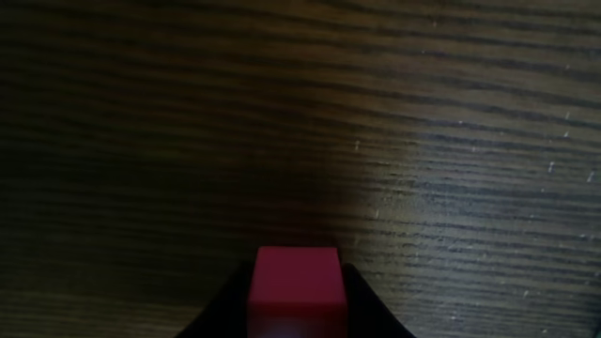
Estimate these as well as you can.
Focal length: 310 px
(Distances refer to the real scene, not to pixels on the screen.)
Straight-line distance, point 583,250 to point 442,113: 2.7 in.
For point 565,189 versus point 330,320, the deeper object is point 565,189.
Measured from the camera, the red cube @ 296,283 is 3.1 in away.
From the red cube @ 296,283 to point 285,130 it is 1.7 in.
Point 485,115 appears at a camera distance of 3.5 in.
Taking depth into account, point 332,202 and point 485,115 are 2.1 in apart.
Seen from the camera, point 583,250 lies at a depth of 3.9 in.
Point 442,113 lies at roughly 3.5 in from the camera.
